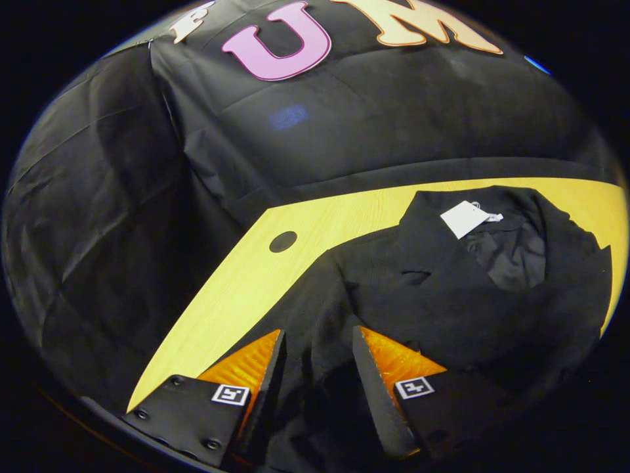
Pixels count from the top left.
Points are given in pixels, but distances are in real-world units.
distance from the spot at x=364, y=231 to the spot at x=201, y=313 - 25.3 cm
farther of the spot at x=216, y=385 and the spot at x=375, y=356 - the spot at x=375, y=356
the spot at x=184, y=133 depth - 57.6 cm
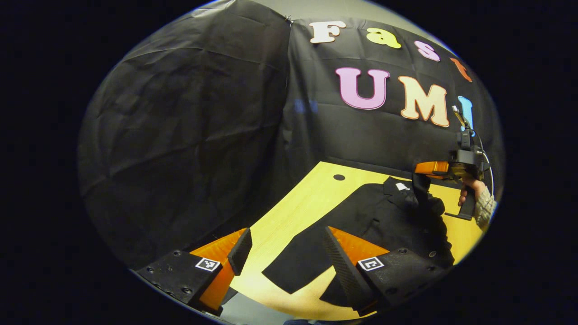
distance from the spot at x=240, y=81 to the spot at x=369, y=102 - 65.5 cm
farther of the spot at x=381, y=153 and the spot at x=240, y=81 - the spot at x=381, y=153
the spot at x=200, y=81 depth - 30.5 cm
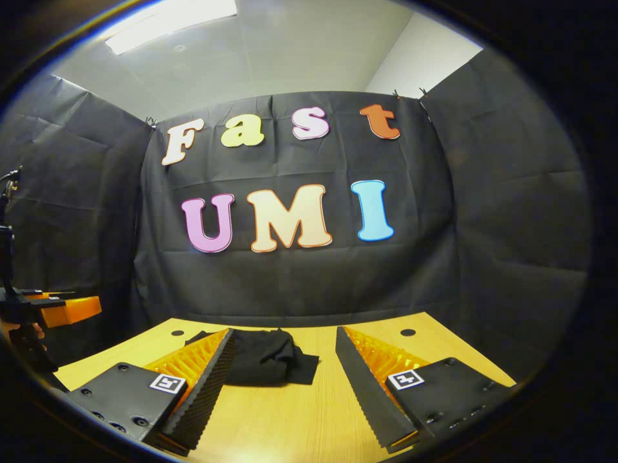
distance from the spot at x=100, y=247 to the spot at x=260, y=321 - 87.0 cm
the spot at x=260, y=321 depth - 86.8 cm
